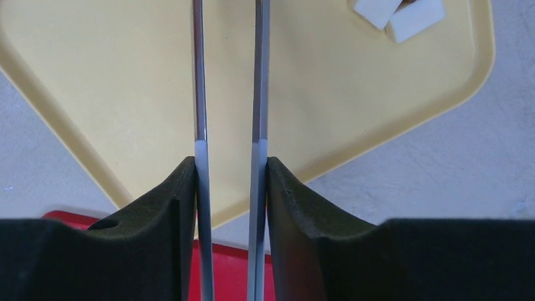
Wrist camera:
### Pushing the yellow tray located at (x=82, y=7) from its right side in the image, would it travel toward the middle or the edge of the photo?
the edge

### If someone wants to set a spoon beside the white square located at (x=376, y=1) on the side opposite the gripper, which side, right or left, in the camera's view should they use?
right

